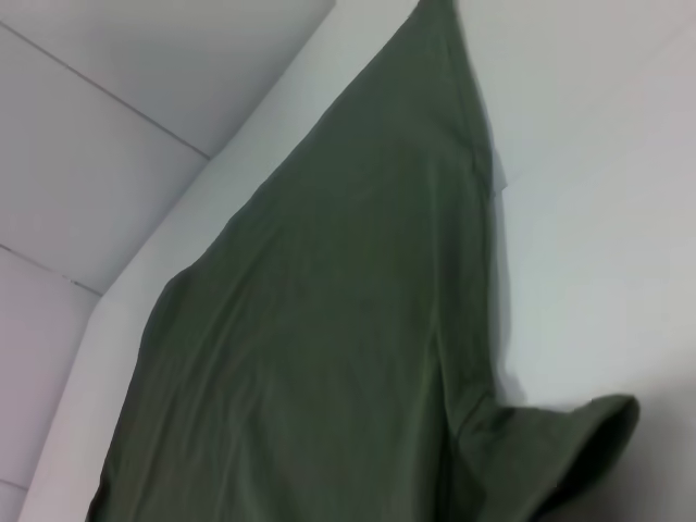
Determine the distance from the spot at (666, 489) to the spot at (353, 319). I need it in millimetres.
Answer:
Best guess: 232 mm.
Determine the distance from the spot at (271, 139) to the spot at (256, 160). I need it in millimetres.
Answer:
Best guess: 33 mm.
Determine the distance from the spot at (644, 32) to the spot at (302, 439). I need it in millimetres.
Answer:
Best guess: 288 mm.
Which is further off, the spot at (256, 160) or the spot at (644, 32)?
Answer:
The spot at (256, 160).
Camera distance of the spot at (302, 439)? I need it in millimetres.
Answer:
I'd estimate 392 mm.
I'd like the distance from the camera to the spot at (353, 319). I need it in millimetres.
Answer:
418 mm, roughly.
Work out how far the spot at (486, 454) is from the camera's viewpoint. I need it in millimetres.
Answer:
Approximately 270 mm.
